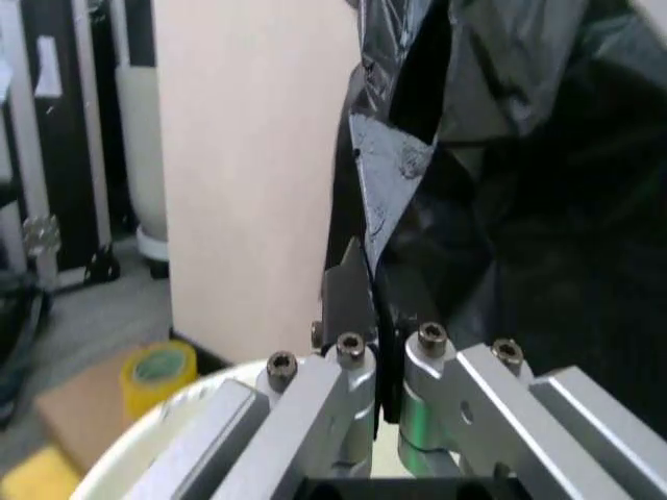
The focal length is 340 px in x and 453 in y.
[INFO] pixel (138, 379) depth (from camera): 583mm
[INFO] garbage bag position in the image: (388, 172)
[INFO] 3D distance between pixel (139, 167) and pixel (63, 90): 228mm
